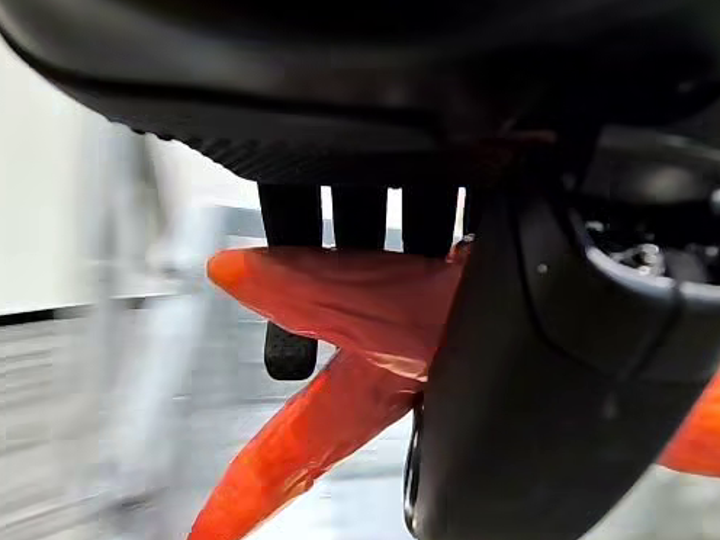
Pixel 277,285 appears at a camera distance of 10.6 cm.
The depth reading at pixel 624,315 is 4.9 cm.
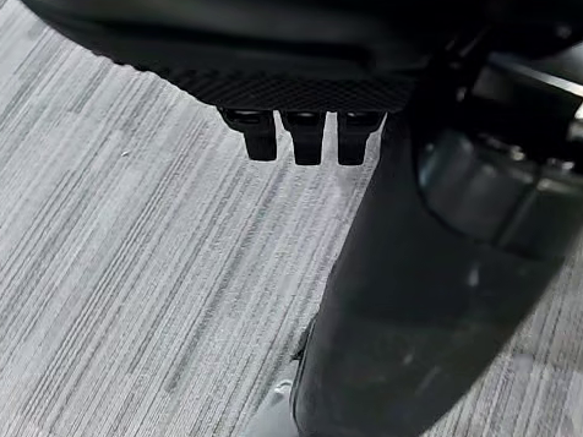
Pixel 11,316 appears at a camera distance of 67.0 cm.
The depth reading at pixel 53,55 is 82.0 cm.
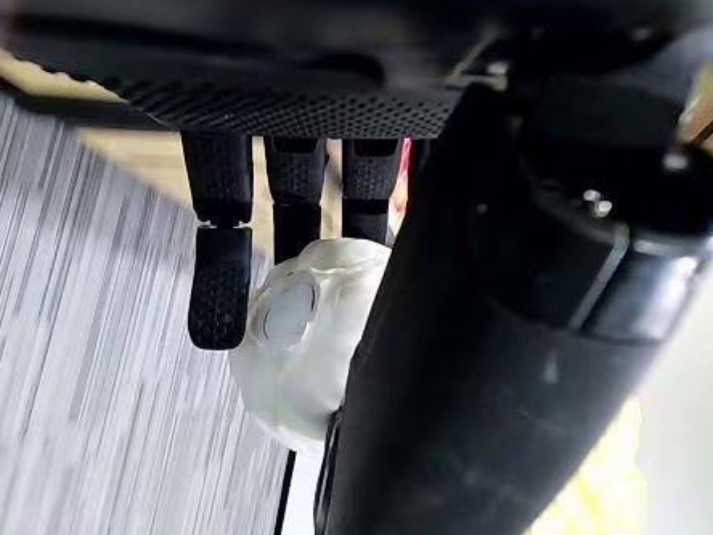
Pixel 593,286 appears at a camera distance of 4.8 cm.
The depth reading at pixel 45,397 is 96.1 cm.
